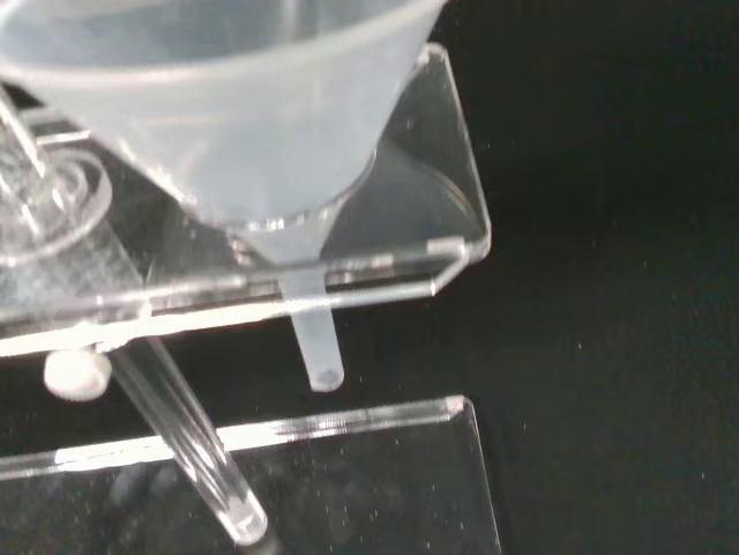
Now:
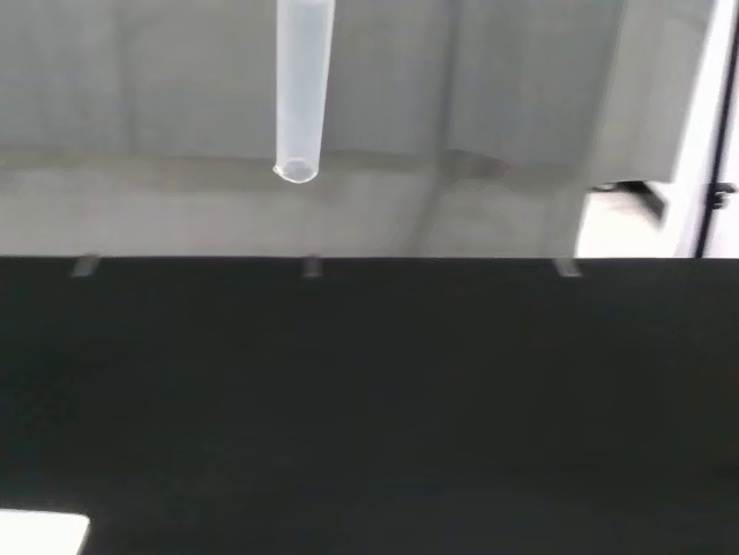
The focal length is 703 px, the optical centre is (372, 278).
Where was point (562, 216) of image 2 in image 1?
out of view
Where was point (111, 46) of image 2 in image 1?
out of view
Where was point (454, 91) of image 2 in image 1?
out of view
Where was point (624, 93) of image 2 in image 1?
out of view
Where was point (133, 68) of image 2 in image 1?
out of view
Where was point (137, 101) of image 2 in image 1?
out of view
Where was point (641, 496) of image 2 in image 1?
out of view
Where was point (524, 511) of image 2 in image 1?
out of view
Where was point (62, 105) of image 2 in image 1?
out of view
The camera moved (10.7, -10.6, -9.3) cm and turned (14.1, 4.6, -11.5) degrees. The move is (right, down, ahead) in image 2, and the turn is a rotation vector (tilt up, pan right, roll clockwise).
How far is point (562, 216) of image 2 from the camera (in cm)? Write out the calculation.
Match in image 1: out of view, so can't triangulate
Depth by eye ~ 121.4 cm
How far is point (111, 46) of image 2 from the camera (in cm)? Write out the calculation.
Match in image 1: out of view, so can't triangulate
Depth by eye ~ 98.2 cm
